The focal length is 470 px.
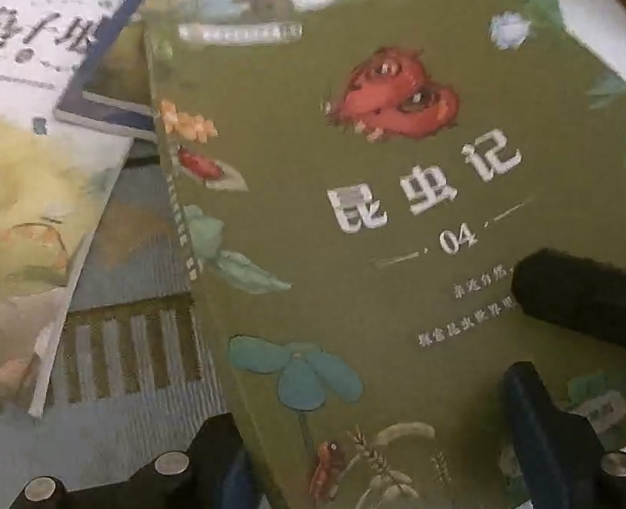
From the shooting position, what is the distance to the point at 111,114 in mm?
173

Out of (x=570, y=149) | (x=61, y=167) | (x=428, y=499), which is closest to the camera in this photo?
(x=428, y=499)

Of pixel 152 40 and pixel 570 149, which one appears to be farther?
pixel 152 40

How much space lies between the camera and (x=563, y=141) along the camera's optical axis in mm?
146

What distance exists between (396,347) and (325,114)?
3.56 inches

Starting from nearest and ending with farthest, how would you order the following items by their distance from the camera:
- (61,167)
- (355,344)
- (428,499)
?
(428,499) < (355,344) < (61,167)

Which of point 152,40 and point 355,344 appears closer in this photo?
point 355,344

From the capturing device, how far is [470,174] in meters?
0.153

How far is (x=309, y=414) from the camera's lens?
108mm

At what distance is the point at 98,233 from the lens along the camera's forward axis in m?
0.163

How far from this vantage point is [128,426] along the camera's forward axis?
13.7 centimetres

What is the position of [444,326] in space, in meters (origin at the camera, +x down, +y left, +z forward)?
(0.020, -0.036, 0.126)

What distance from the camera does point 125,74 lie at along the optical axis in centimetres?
17.9

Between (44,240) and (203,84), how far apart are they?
0.270 ft

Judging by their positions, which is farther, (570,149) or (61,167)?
(61,167)

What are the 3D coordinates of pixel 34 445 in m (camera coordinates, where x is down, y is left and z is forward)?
(0.062, 0.095, 0.127)

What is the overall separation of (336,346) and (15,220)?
12.7 cm

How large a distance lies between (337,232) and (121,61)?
125mm

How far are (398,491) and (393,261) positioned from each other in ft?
0.219

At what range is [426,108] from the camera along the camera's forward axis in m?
0.170

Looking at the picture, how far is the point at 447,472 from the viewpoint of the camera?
104 millimetres

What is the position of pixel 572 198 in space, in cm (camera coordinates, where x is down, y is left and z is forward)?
(-1.8, -8.3, 13.5)

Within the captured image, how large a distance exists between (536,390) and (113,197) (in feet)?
0.514
